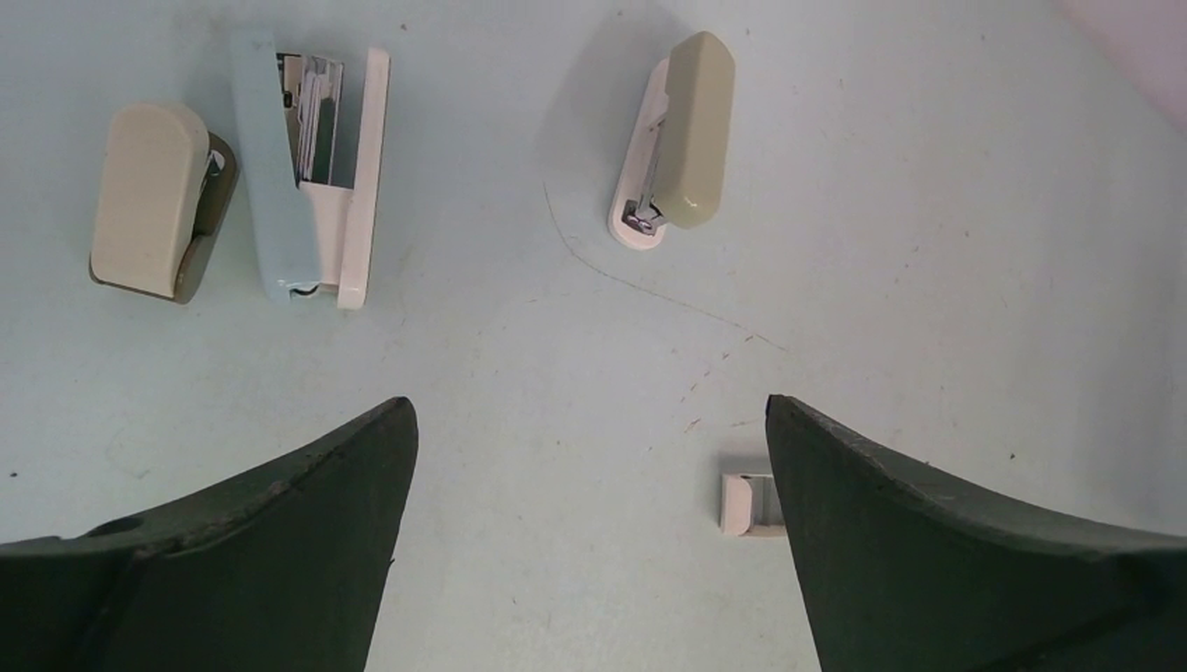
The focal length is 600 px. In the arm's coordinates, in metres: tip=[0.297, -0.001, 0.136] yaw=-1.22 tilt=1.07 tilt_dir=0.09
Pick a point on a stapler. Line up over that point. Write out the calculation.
Stapler: at (673, 168)
Spot straight below the gripper: (470, 414)
Offset right in the picture ≈ 0.074 m
Offset up in the picture ≈ 0.105 m
Picture right, in the arm's axes = (cos(yaw), sin(yaw)) = (cos(-1.22), sin(-1.22)) = (0.344, -0.939)
Picture up, in the arm's axes = (-sin(yaw), cos(yaw)) = (0.939, 0.344)
Move = offset right × picture right + offset up × picture up = 0.074 × (0.344, -0.939) + 0.105 × (0.939, 0.344) = (0.124, -0.033) m
Target = tip + move = (0.297, -0.001) + (0.124, -0.033) = (0.421, -0.034) m
Distance to move = √(0.124² + (-0.033)²) = 0.128 m
Lined up before the move (within 0.02 m)? 0.128 ≥ 0.02, so no
